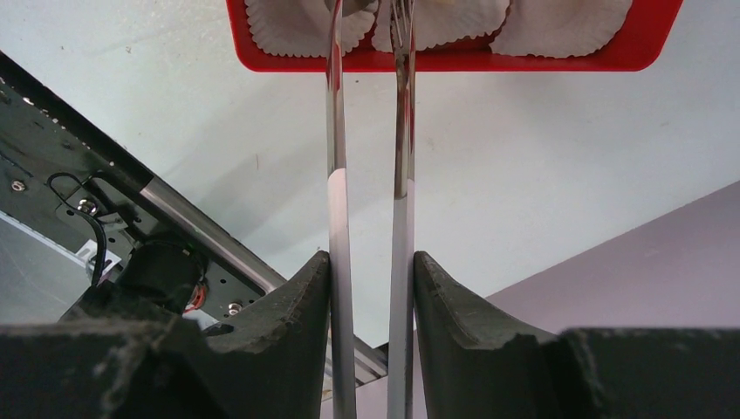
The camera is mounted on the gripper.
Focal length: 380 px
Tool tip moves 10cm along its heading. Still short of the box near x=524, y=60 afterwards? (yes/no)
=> yes
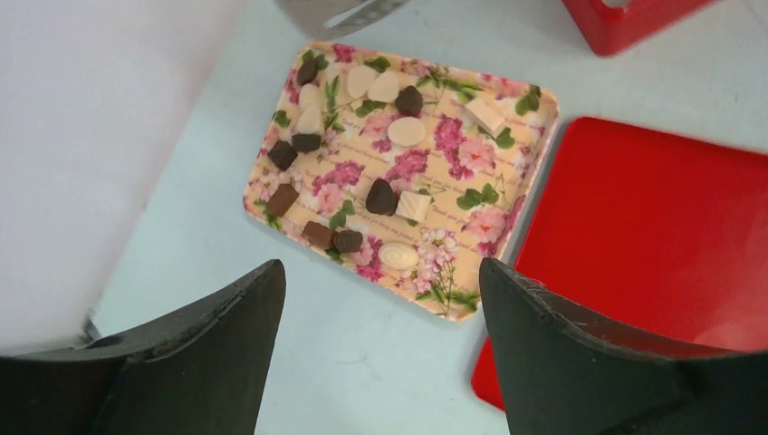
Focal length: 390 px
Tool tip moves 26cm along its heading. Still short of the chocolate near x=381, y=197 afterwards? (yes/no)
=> no
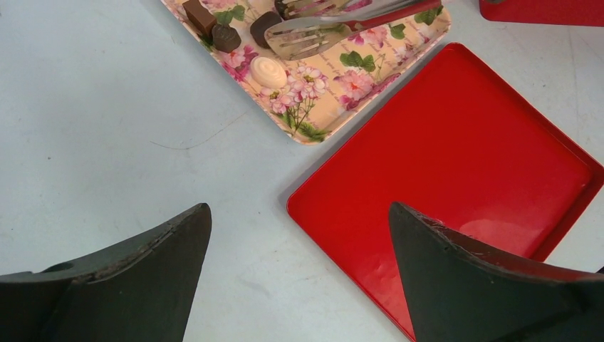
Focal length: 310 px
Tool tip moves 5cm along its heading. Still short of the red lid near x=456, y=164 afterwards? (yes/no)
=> yes
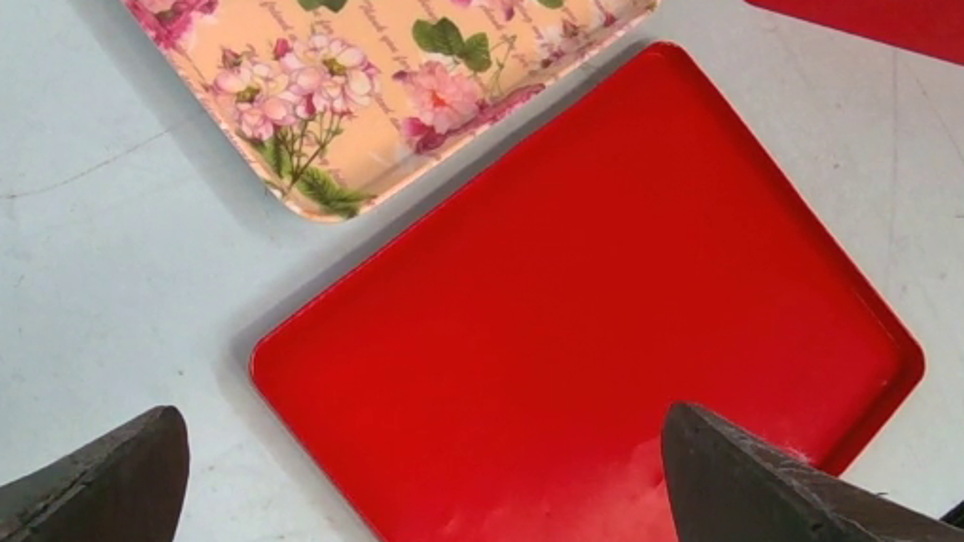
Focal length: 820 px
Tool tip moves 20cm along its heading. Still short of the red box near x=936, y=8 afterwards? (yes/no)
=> yes
